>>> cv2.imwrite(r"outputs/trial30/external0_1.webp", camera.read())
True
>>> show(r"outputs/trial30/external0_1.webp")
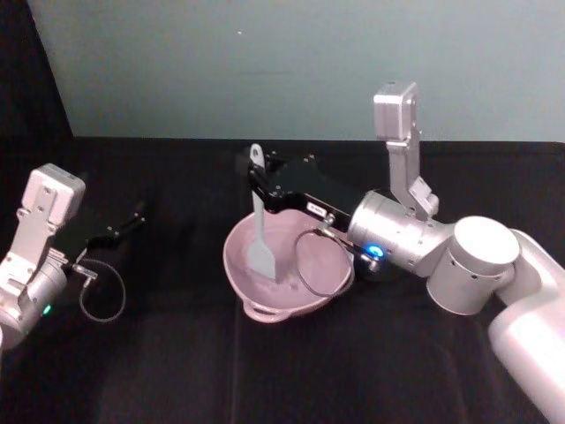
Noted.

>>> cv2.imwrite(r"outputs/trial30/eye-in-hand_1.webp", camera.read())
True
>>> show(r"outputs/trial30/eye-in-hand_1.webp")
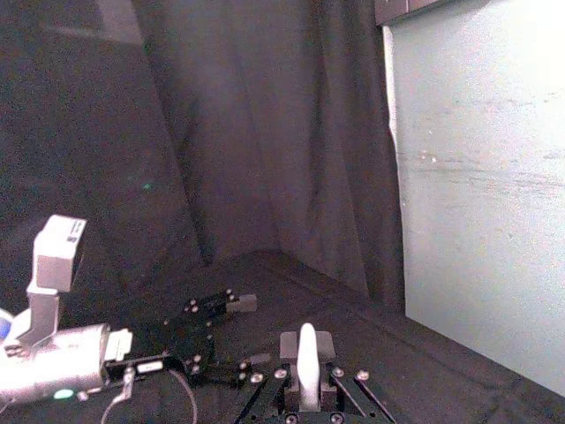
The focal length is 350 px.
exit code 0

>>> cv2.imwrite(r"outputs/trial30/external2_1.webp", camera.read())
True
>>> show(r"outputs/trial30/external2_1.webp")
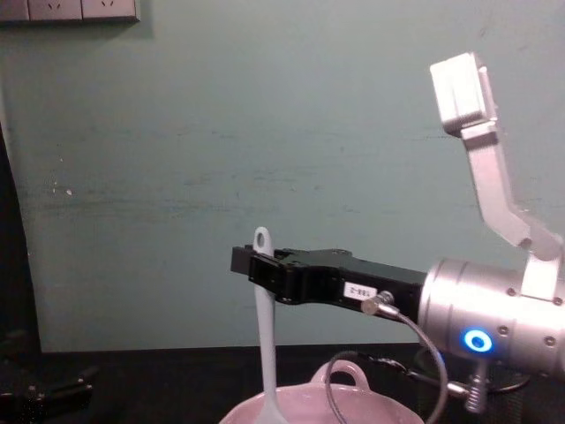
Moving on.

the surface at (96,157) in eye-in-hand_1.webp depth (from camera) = 0.67 m
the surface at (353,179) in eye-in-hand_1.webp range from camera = 0.85 m
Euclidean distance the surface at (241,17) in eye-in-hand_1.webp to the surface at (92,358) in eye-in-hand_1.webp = 0.67 m
